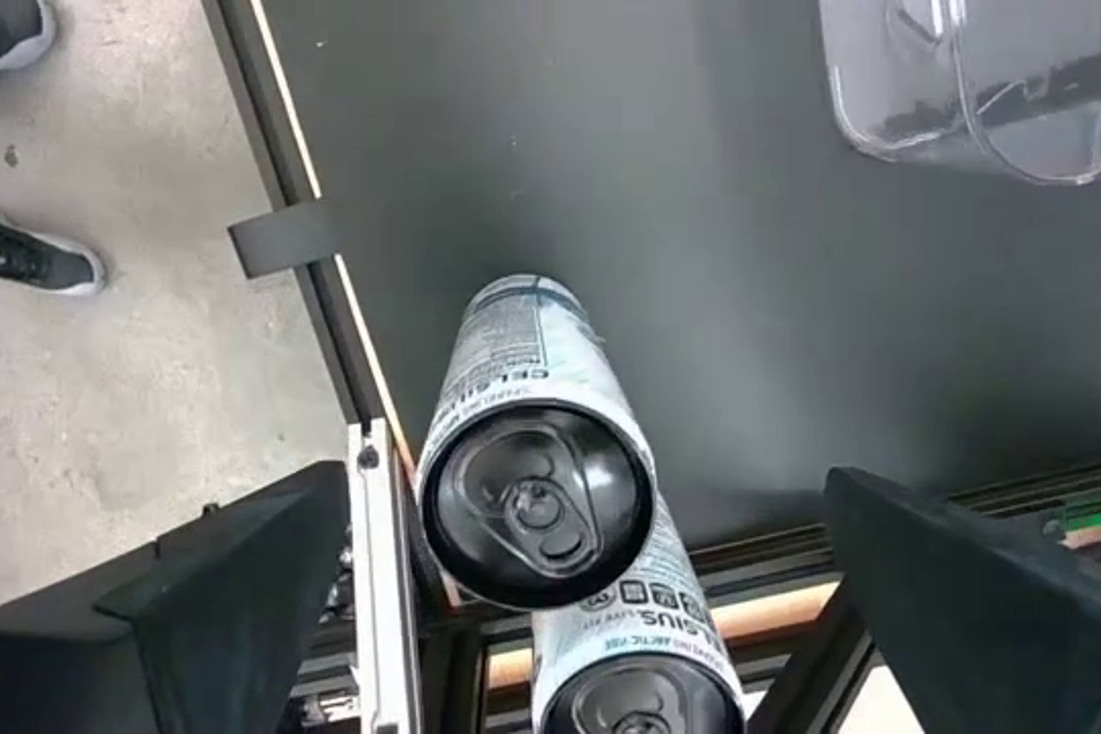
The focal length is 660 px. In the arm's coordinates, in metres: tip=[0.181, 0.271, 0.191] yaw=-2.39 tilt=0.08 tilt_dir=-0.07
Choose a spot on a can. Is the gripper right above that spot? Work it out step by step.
Can: at (535, 478)
Going straight down, the gripper lands at: (581, 381)
Gap right in the picture ≈ -0.011 m
Gap up in the picture ≈ -0.023 m
Picture right, in the arm's axes = (cos(yaw), sin(yaw)) = (cos(-2.39), sin(-2.39)) = (-0.731, -0.683)
Picture up, in the arm's axes = (-sin(yaw), cos(yaw)) = (0.683, -0.731)
Move = gap right * picture right + gap up * picture up = -0.011 * (-0.731, -0.683) + (-0.023) * (0.683, -0.731) = (-0.008, 0.024) m
New position = tip + move = (0.181, 0.271) + (-0.008, 0.024) = (0.173, 0.295) m
Length of the move = sqrt((-0.008)^2 + 0.024^2) = 0.025 m
Lined up (within 0.02 m)? 0.025 >= 0.02, so no
